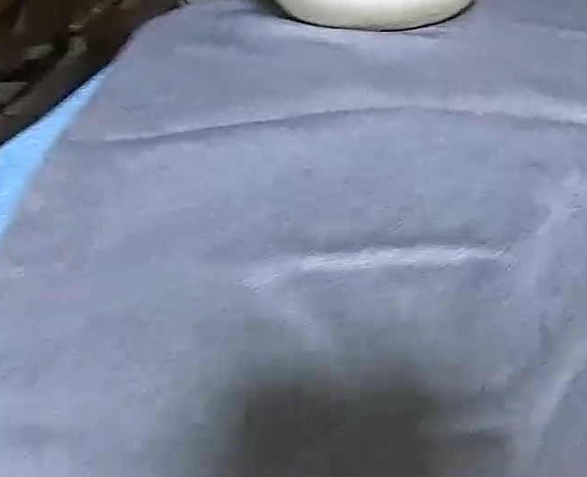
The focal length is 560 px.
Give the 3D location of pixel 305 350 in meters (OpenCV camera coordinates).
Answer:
(0.004, 0.038, 0.185)

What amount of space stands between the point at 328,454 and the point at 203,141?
0.603 ft

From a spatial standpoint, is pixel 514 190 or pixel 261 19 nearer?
pixel 514 190

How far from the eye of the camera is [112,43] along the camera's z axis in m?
0.449

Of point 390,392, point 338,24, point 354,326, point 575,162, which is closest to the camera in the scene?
point 390,392

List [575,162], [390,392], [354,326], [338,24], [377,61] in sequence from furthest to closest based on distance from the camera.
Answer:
[338,24] → [377,61] → [575,162] → [354,326] → [390,392]

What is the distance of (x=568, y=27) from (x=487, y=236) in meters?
0.237

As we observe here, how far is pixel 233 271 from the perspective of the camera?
217mm

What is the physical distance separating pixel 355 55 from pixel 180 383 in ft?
0.761

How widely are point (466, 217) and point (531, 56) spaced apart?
16.2cm

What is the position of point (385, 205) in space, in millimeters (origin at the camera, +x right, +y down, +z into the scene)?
(37, -14, 230)

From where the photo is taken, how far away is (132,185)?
273 mm

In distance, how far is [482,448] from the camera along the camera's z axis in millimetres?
149

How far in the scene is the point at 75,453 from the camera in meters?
0.173

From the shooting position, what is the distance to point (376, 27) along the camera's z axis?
0.356 meters

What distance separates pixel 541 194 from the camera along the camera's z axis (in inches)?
8.77

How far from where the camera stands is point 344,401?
169 mm

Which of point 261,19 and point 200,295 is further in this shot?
point 261,19

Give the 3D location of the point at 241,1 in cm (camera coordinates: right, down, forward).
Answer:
(-4.9, -20.3, 44.2)

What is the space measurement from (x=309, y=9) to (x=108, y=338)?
0.260m

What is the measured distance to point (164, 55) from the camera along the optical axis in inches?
15.14

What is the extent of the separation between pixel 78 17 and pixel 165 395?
352mm
